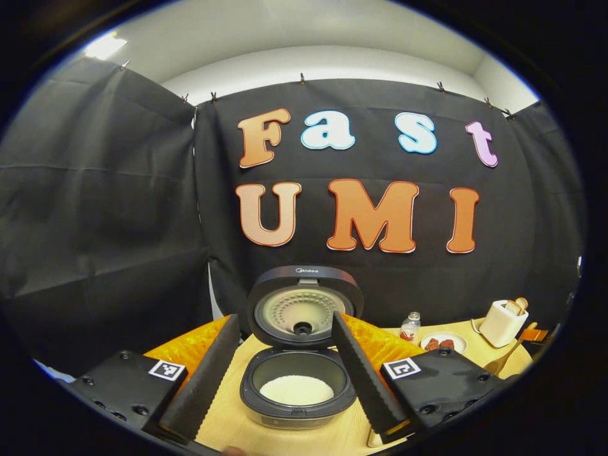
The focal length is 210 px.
camera range to the spot at (x=235, y=275): 98.9 cm
distant one of the spot at (x=121, y=206), the spot at (x=237, y=201): the spot at (x=237, y=201)
the spot at (x=141, y=169) depth from viewpoint: 58.5 cm
estimated 3D distance, the spot at (x=298, y=216) to the spot at (x=164, y=167): 66.0 cm
